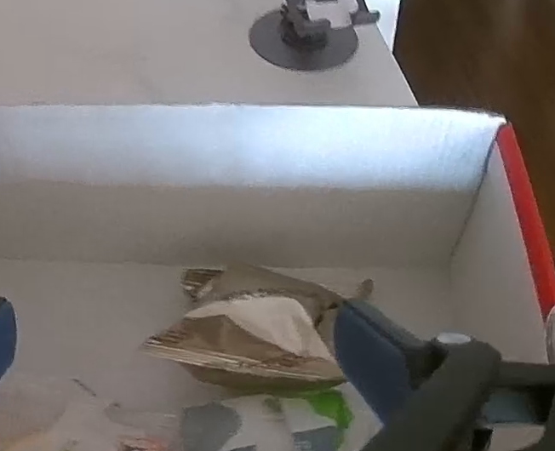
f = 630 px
Does the camera see point (553, 10) at a greater distance than the grey phone stand at (311, 5)? Format: JSON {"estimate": true}
Between point (275, 386) and the grey phone stand at (311, 5), how far is it (centimetres)? Format: JSON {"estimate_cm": 26.5}
Tell me how far it is between point (553, 10) and point (31, 227). I need it in centimetres. Format: JSON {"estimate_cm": 208.7}
Estimate how far from the lens point (385, 264) is. I need it in centimetres. Format: JSON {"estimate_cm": 33.6}
What's the extra depth of point (208, 30) beyond point (105, 437) (centimetres)? Format: JSON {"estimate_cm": 24.9}
How far does the camera sit from point (31, 227) (centimetres)? Format: JSON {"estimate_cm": 30.9}
What's the camera depth reading for point (275, 386) (centimetres)? Format: JSON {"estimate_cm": 25.5}
